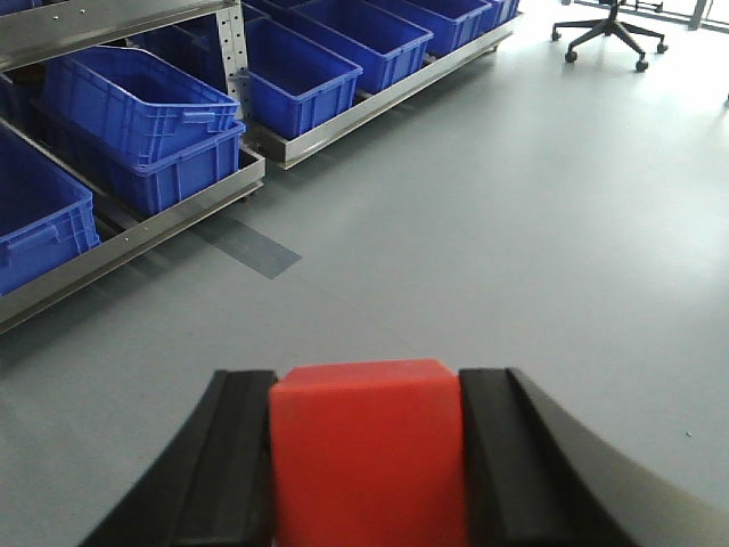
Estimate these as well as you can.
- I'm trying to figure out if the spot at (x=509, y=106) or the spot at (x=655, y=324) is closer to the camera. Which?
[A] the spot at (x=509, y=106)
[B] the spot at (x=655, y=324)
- B
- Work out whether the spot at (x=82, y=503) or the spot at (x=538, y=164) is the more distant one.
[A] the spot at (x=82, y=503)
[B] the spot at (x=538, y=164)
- B
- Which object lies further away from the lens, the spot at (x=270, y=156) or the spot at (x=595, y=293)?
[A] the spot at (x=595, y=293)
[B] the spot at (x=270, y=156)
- B
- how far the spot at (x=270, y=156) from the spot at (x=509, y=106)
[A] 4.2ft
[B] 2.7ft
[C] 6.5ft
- A
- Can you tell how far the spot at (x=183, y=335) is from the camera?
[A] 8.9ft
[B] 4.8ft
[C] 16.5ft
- B
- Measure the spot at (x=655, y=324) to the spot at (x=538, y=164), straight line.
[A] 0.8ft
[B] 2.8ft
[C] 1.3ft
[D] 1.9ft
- B
